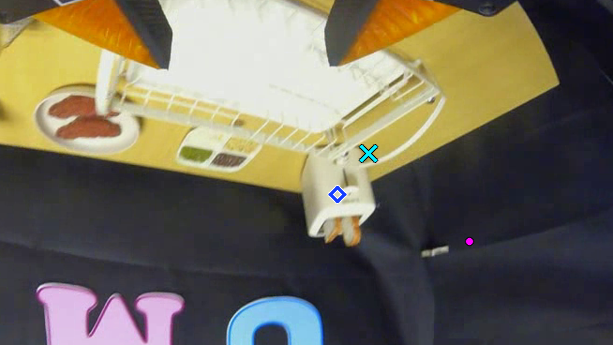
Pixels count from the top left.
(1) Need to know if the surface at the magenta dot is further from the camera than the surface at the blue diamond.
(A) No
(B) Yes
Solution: (B)
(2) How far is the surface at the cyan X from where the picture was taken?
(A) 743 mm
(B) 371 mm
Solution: (A)
